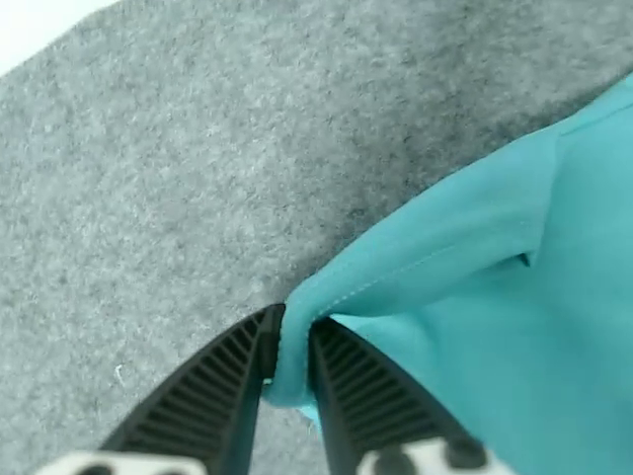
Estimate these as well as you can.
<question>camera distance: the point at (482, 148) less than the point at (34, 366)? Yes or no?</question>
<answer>Yes.</answer>
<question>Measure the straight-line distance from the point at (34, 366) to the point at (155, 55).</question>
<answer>About 17.5 cm.</answer>
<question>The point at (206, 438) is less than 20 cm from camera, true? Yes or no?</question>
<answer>Yes.</answer>
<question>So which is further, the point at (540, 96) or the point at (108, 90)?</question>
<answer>The point at (108, 90).</answer>
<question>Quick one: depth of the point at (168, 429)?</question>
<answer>About 8.3 cm.</answer>
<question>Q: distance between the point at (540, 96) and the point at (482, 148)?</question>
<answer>About 3.0 cm.</answer>
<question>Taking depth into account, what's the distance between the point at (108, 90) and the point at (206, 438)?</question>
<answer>About 21.7 cm.</answer>
